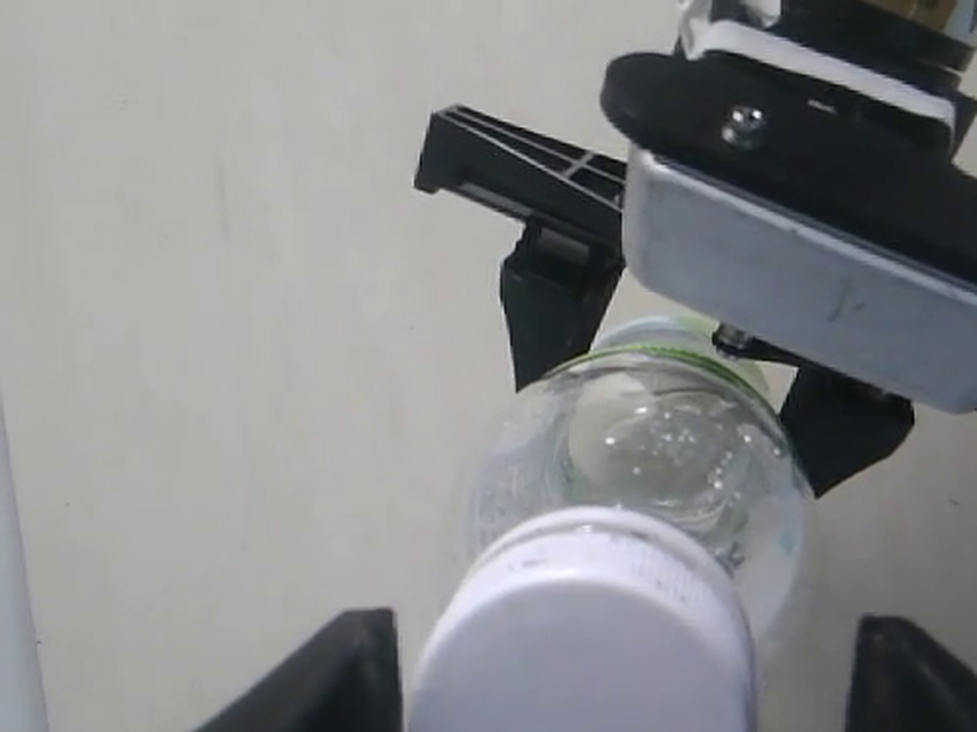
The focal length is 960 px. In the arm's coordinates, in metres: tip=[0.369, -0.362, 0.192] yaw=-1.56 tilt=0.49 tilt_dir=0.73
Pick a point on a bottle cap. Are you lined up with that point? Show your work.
Bottle cap: pixel (583, 719)
Going straight down, the gripper lands at: (637, 685)
Error right in the image ≈ 0.000 m
Error up in the image ≈ 0.001 m
Image right, in the arm's axes = (cos(yaw), sin(yaw)) = (cos(-1.56), sin(-1.56)) = (0.011, -1.000)
Image up, in the arm's axes = (-sin(yaw), cos(yaw)) = (1.000, 0.011)
Move = error right × image right + error up × image up = 0.000 × (0.011, -1.000) + 0.001 × (1.000, 0.011) = (0.001, 0.000) m
Target = tip + move = (0.369, -0.362) + (0.001, 0.000) = (0.370, -0.362) m
Distance to move = √(0.001² + 0.000²) = 0.001 m
Lined up (within 0.02 m)? 0.001 < 0.02, so yes
